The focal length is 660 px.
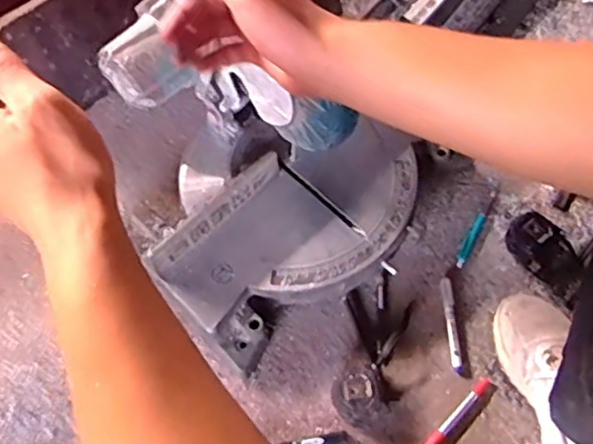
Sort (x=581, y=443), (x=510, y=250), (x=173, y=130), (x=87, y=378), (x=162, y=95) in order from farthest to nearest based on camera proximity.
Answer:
(x=173, y=130) > (x=510, y=250) > (x=162, y=95) > (x=581, y=443) > (x=87, y=378)

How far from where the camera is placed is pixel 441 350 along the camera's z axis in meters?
0.893

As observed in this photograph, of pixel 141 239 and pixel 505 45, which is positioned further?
pixel 141 239

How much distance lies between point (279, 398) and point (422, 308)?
23.3 centimetres

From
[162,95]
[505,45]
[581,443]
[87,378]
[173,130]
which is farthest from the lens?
[173,130]

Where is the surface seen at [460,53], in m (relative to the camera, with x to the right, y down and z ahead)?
(0.106, -0.109, 0.424)

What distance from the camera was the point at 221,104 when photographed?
0.883m

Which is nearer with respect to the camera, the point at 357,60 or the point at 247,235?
the point at 357,60

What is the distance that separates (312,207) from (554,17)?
0.599 meters

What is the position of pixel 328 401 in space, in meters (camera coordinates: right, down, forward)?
(0.043, 0.237, 0.869)

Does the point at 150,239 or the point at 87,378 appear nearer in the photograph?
the point at 87,378

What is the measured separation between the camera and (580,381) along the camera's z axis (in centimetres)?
71.7

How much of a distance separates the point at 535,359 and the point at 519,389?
0.061 meters

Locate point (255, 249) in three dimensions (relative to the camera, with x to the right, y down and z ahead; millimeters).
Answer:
(-54, 36, 866)

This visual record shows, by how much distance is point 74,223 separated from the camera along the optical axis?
34.5 cm

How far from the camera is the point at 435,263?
0.948m

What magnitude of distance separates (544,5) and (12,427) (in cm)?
107.2

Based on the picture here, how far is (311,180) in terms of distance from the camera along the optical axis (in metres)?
0.907

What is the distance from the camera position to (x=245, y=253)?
862 mm

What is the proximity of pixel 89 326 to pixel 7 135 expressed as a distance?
0.117 metres

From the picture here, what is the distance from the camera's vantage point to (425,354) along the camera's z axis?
2.927 feet

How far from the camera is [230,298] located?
2.788 ft

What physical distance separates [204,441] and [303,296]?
578mm
